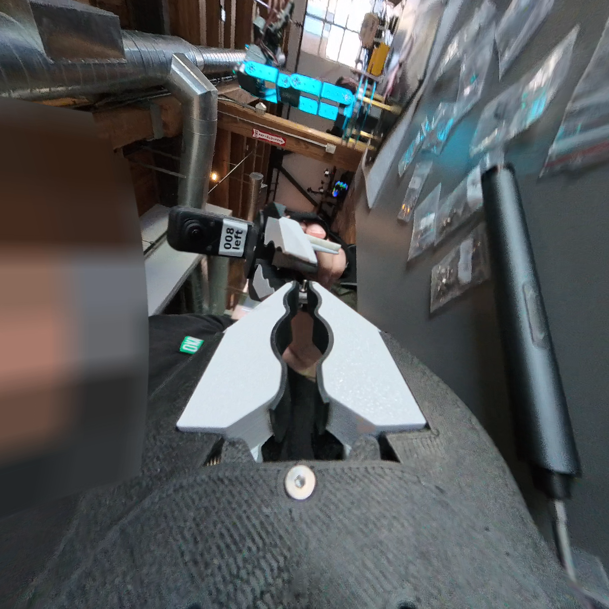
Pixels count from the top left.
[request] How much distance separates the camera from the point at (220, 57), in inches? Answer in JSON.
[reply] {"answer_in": 132.7}
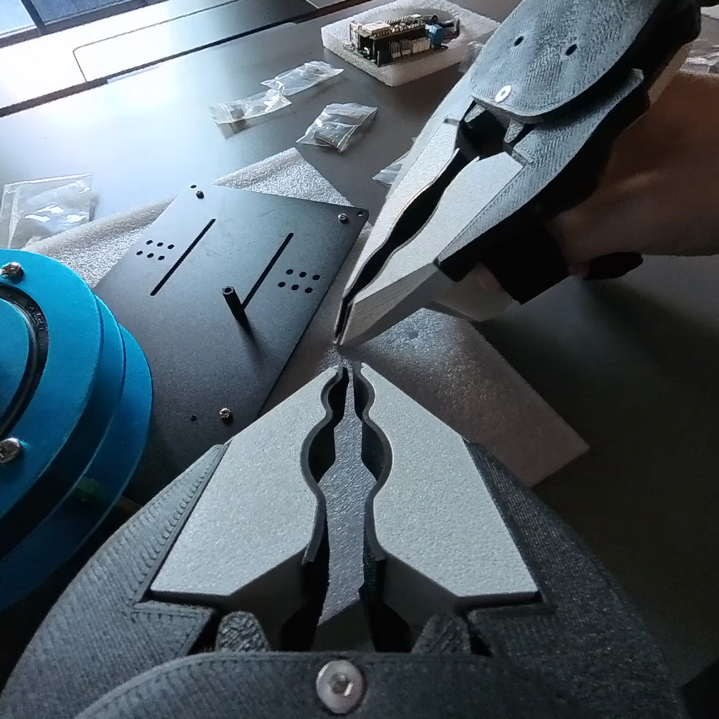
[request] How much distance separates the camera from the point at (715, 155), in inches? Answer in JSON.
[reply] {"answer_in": 6.0}
